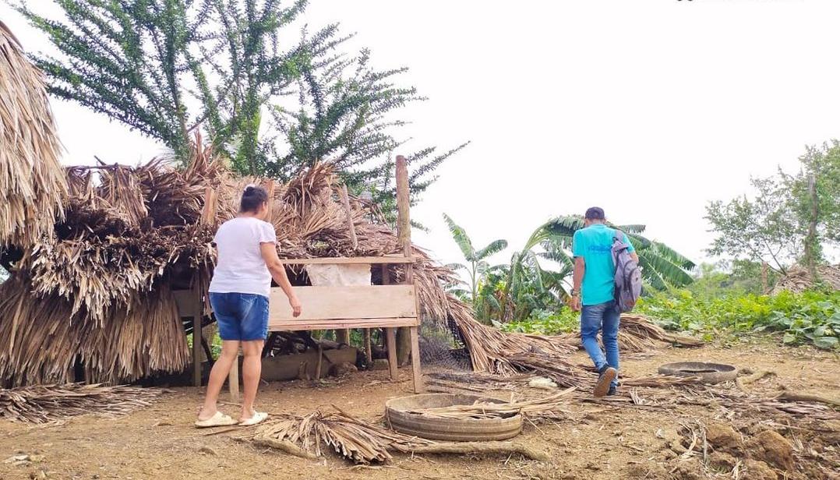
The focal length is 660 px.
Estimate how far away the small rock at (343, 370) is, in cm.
743.4
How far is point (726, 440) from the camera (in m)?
4.371
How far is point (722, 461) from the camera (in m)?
4.125
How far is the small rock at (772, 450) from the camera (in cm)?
421.9
